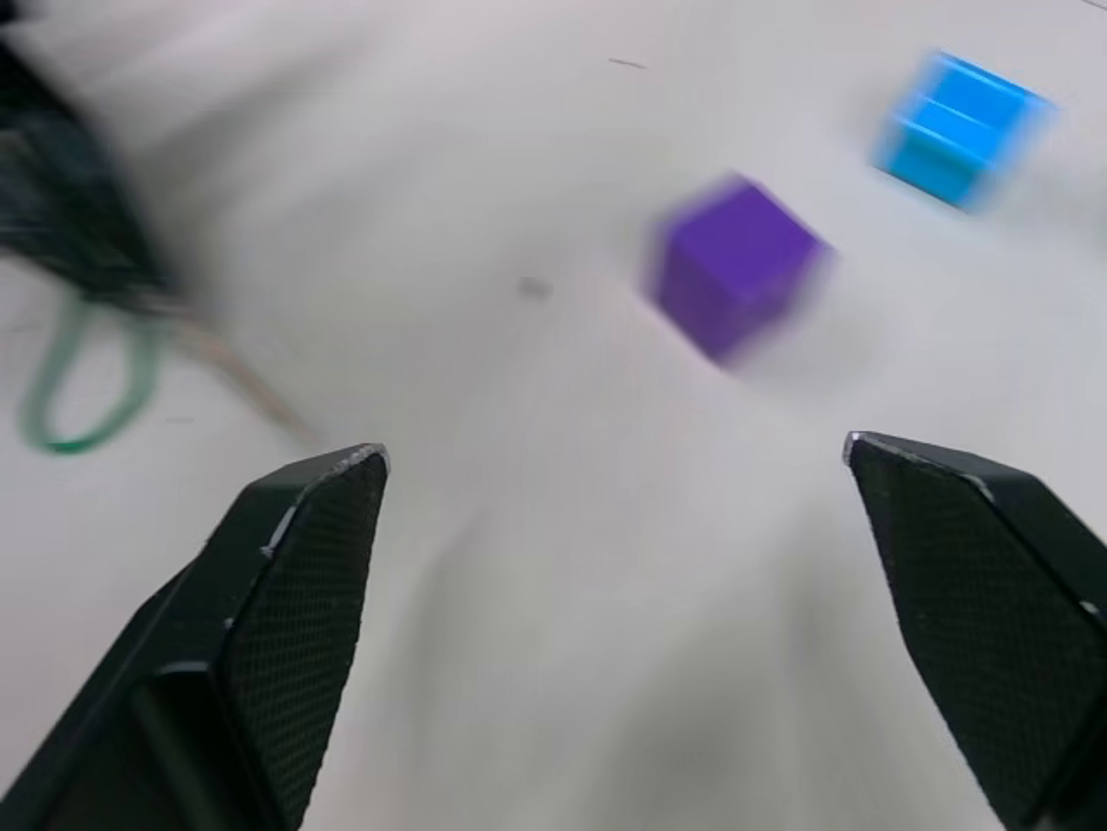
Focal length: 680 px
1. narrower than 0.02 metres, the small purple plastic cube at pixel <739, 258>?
No.
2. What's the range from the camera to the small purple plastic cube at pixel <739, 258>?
Close to 15.6 centimetres.
